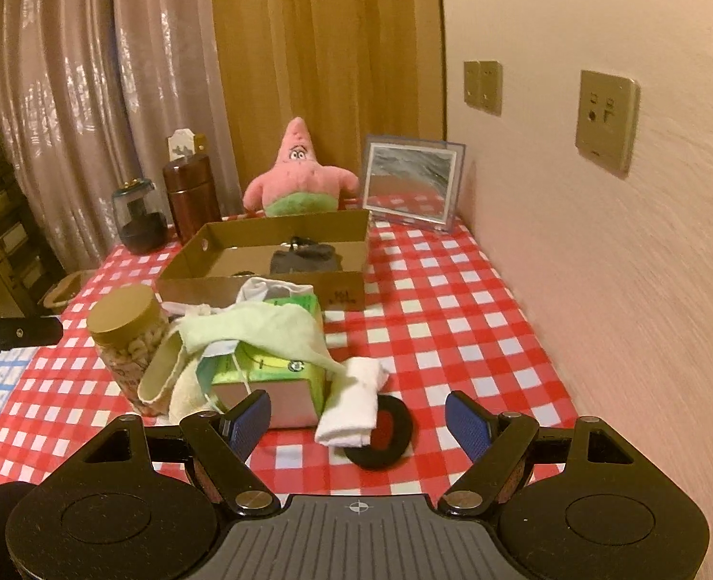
The camera depth at point 499,470 is six centimetres.
The camera depth at point 148,126 is one hundred forty-four centimetres.
Between point 352,20 and point 401,306, the one closer to the camera is point 401,306.
